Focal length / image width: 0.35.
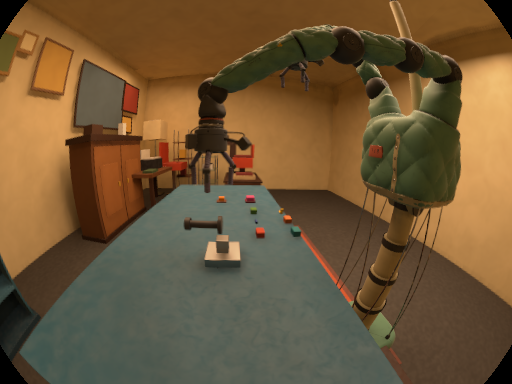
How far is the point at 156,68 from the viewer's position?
122.36 inches

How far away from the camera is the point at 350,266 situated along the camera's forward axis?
1581 millimetres

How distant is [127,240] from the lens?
52.8 centimetres

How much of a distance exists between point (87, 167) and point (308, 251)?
2.318 meters

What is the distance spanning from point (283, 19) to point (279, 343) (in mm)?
3144

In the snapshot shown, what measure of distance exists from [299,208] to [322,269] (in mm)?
2984

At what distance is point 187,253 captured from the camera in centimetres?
51.3

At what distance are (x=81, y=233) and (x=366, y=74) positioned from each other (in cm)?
343.5

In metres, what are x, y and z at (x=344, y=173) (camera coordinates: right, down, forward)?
(2.256, -0.472, 4.187)

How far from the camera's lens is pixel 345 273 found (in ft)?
4.859

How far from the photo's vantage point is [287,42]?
28.3cm

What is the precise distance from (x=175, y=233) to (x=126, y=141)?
7.827 ft

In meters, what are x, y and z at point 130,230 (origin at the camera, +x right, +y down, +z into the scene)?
(-0.516, 0.158, 0.602)

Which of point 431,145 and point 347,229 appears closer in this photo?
point 431,145

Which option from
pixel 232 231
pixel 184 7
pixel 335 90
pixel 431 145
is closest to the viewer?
pixel 431 145

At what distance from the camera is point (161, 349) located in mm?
196

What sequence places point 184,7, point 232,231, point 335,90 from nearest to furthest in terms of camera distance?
point 232,231 → point 184,7 → point 335,90

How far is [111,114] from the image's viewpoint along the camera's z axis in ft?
7.957

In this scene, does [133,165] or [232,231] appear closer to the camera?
[232,231]

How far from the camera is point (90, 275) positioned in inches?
12.24

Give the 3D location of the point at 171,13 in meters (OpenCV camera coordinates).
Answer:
(-1.165, -2.461, 1.389)

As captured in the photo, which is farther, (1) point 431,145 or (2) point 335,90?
(2) point 335,90

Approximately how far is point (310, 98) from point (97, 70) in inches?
197.34
